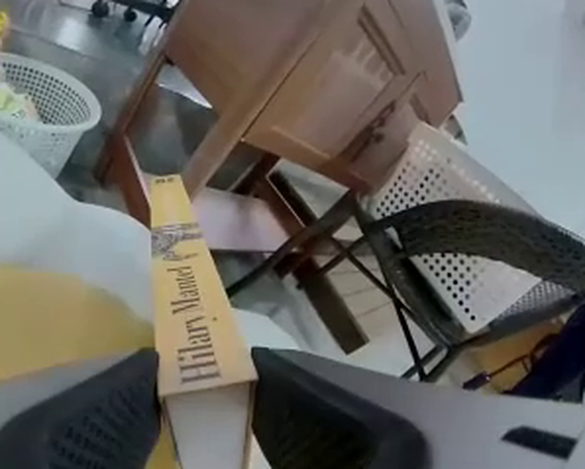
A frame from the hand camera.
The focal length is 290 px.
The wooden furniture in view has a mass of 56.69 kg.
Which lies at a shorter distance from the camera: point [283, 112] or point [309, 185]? point [283, 112]
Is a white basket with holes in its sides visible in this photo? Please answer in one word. Yes
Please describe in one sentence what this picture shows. A gripper holds a book with a yellowish spine in a tilted view of a room containing wooden furniture, white perforated baskets and a dark chair.
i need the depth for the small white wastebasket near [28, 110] about 35.6 cm
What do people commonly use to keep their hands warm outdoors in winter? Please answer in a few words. Gloves or mittens
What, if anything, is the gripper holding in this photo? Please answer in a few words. A book with a yellowish spine
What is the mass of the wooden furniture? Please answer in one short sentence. The wooden furniture has a mass of 56.69 kg.
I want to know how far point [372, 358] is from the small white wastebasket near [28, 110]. about 118.8 cm
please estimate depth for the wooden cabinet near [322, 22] about 33.5 cm
